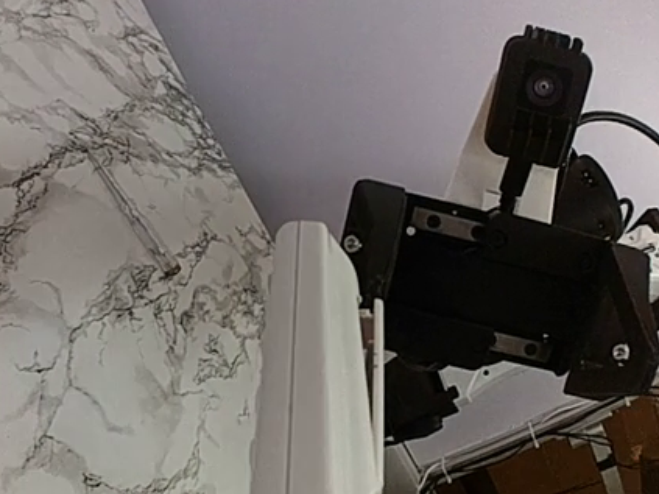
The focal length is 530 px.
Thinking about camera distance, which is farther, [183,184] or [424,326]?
[183,184]

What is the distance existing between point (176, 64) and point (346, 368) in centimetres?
73.1

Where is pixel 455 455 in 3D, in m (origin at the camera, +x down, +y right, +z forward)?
(0.341, 0.209, 0.802)

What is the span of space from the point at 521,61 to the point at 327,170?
55.0cm

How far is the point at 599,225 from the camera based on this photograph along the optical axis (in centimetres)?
27.6

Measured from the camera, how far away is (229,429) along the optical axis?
407 mm

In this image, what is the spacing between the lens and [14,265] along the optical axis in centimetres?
27.6

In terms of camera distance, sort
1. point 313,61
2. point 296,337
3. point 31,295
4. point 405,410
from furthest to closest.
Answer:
point 313,61
point 405,410
point 31,295
point 296,337

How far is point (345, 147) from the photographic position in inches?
28.28

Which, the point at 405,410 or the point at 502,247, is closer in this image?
the point at 502,247

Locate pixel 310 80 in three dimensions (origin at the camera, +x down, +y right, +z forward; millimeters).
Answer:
(-231, -25, 706)

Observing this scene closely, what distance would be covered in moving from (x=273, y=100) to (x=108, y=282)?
0.440 metres

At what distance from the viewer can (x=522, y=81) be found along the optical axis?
0.619ft

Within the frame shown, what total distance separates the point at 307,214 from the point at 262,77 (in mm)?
206

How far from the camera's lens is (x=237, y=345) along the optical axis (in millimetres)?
489

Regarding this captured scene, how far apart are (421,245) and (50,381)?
21.5 cm

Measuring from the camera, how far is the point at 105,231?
14.90 inches

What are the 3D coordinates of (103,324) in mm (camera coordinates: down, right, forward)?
(52, -152, 329)

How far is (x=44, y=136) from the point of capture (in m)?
0.352

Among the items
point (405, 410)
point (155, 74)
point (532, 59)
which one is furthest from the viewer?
point (155, 74)

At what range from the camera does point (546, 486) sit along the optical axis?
2063 mm

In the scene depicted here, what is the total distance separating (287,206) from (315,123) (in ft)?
0.405

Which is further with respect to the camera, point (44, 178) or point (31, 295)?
point (44, 178)
